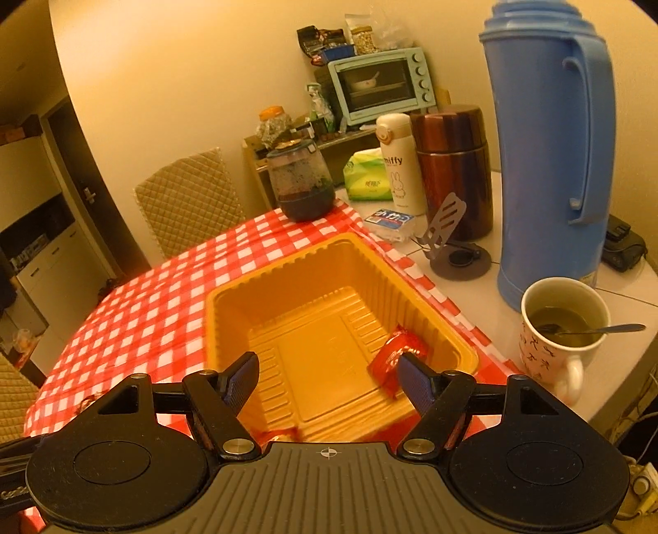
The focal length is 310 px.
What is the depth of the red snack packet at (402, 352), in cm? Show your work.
True size ≈ 5.7 cm
Edge pixels: (378, 384), (417, 335)
Size in the image = sqrt((417 - 378)^2 + (384 - 335)^2) = 63 px
Distance from the camera = focal length * true size / size in the image = 310 * 5.7 / 63 = 28.0 cm
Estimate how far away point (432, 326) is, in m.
0.25
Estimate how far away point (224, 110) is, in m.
1.23
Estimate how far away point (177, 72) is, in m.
1.07
